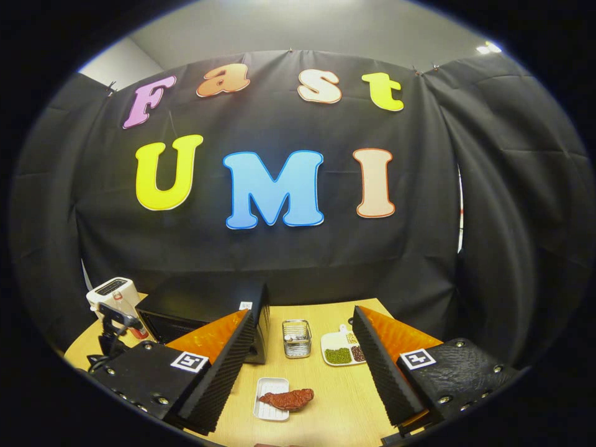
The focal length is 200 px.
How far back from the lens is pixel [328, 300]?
0.749 meters

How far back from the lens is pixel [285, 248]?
0.718 meters

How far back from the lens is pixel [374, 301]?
0.721 meters

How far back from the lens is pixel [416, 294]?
0.713 meters

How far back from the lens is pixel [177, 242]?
0.651 meters

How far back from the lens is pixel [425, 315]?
0.687 meters

